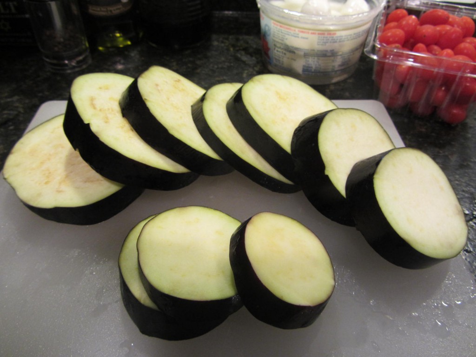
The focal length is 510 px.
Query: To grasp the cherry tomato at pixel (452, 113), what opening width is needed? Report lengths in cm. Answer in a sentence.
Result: The estimated width of the cherry tomato at pixel (452, 113) is 2.4 cm.
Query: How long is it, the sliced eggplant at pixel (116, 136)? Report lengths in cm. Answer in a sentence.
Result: Along its longest axis, the sliced eggplant at pixel (116, 136) measures 9.2 cm.
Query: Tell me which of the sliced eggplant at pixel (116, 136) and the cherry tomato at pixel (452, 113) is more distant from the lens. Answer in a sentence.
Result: Ranking the sliced eggplant at pixel (116, 136) and the cherry tomato at pixel (452, 113) by depth, the farther comes out as the cherry tomato.
